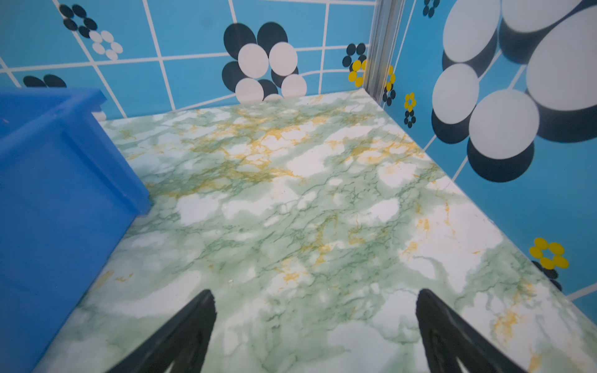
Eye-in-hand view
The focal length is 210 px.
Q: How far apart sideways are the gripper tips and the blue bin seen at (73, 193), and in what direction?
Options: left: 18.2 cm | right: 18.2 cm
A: left: 18.2 cm
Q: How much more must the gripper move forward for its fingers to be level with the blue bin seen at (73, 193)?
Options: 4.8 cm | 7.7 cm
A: 7.7 cm
